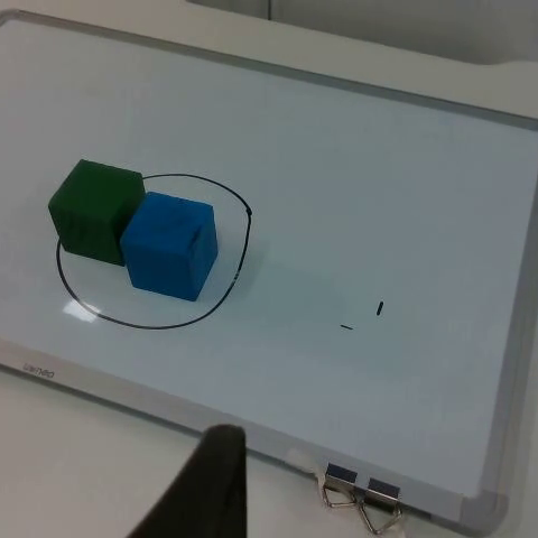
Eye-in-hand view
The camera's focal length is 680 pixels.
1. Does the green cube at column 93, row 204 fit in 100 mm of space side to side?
yes
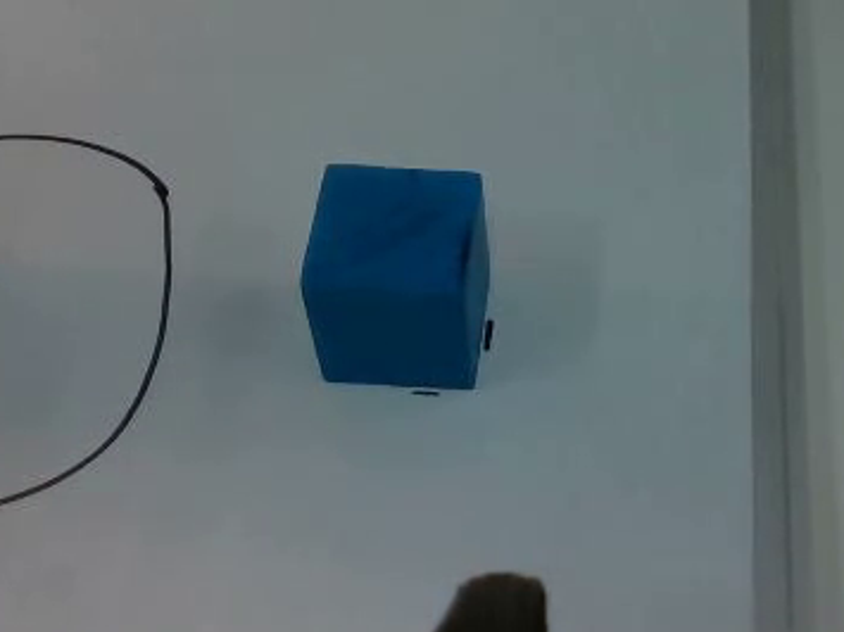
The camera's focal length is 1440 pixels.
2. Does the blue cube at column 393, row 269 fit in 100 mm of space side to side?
yes
